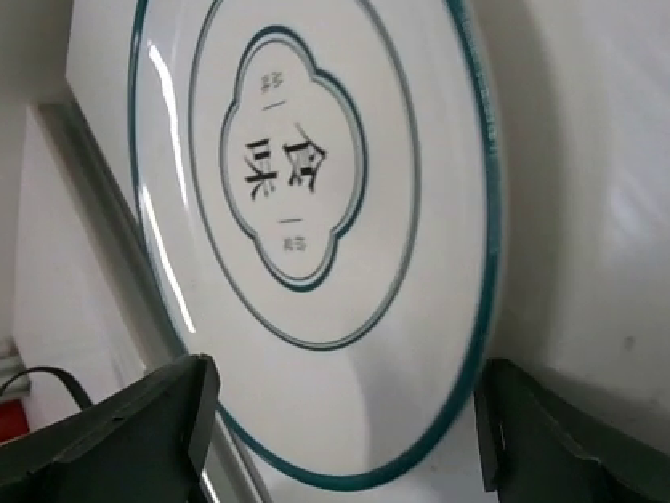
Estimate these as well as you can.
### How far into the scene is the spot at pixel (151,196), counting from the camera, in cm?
That's 28.7 centimeters.

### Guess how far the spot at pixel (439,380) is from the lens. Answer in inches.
Depth: 6.4 inches.

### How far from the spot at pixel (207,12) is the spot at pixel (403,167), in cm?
It's about 11.0 centimeters.

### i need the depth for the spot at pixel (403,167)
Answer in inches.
About 6.4 inches.

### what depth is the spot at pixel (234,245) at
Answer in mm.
Roughly 239 millimeters from the viewpoint.

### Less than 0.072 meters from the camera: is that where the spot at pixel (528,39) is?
No.

